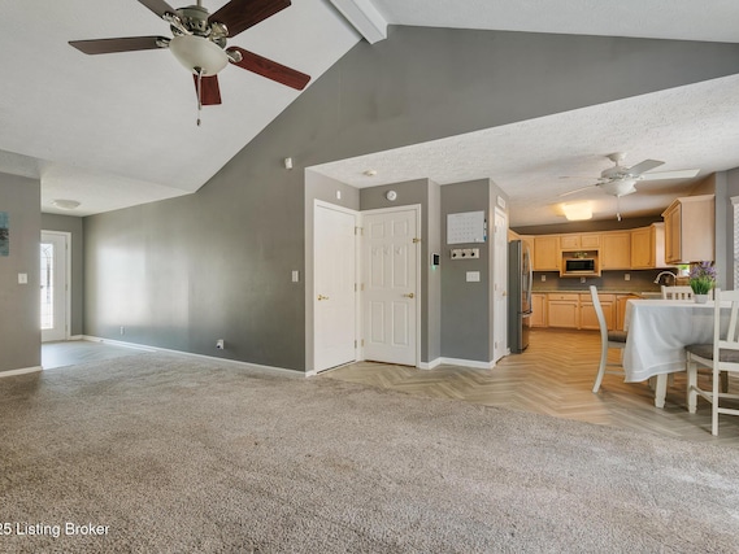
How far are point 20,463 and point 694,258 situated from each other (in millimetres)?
6589

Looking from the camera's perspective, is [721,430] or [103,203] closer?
[721,430]

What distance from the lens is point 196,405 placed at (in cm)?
324

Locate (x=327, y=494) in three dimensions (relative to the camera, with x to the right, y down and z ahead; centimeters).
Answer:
(-21, 111, 185)

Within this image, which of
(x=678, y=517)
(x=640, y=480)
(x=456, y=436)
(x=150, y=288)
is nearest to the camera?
(x=678, y=517)

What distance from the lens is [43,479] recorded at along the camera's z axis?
80.5 inches

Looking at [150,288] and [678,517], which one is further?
[150,288]

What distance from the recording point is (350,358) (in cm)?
479

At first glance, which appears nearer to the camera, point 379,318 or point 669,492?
point 669,492

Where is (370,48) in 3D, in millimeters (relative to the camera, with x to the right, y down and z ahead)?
(22, -2391, 3787)

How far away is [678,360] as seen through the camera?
306 cm

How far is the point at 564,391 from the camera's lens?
3549 millimetres

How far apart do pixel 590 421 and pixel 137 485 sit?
3.10 m

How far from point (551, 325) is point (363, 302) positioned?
5.05 m

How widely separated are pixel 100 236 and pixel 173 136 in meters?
3.77

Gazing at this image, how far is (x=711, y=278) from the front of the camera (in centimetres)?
328

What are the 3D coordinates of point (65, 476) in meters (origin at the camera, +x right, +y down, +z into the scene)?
(-1.69, 1.12, 2.07)

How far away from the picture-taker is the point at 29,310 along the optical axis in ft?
15.3

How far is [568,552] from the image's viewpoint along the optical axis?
1.43 m

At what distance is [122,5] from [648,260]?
8.32 meters

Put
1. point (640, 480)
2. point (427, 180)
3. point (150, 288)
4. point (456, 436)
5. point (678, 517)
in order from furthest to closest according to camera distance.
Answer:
point (150, 288)
point (427, 180)
point (456, 436)
point (640, 480)
point (678, 517)

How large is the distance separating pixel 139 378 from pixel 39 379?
3.77 ft

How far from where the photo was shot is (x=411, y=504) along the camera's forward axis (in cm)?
176
